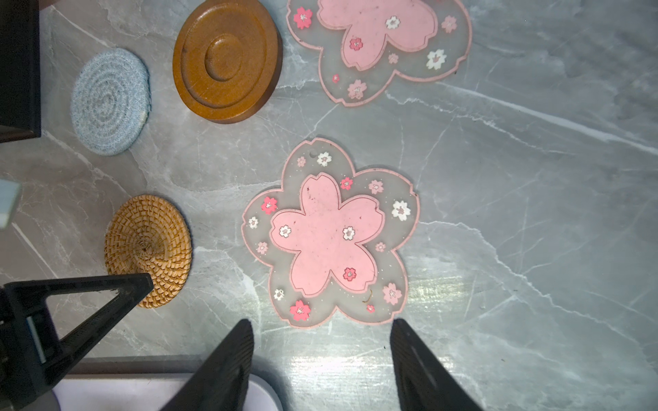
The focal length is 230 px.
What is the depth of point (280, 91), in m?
0.212
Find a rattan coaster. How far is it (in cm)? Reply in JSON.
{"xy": [147, 237], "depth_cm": 23.8}
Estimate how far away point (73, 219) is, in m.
0.269
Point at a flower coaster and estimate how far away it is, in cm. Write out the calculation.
Location: (327, 227)
Endpoints: (243, 223), (401, 245)
Apparent size = √((401 - 243)² + (245 - 223)²) = 160 px
Physical size ≈ 14.3 cm
Distance = focal length · physical size / apparent size = 230 · 14.3 / 160 = 20.6 cm
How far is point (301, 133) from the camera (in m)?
0.207
